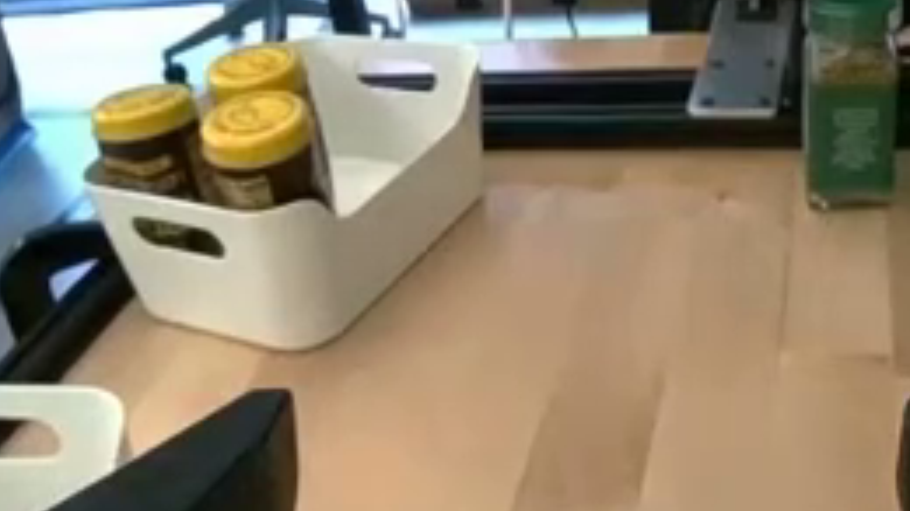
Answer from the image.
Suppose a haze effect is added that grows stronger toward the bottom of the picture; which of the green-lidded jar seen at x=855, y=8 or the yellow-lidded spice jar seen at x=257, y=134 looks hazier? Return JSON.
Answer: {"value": "the yellow-lidded spice jar"}
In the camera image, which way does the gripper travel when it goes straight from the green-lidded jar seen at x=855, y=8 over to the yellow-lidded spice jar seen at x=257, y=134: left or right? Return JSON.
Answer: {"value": "left"}
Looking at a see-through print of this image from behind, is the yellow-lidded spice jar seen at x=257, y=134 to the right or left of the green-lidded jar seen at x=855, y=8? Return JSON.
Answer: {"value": "right"}
